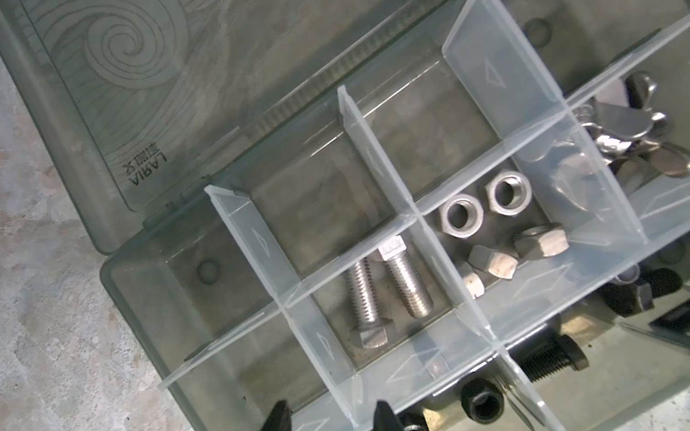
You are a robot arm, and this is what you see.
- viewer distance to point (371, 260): 19.3 cm
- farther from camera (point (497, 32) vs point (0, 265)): point (0, 265)
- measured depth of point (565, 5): 19.2 cm
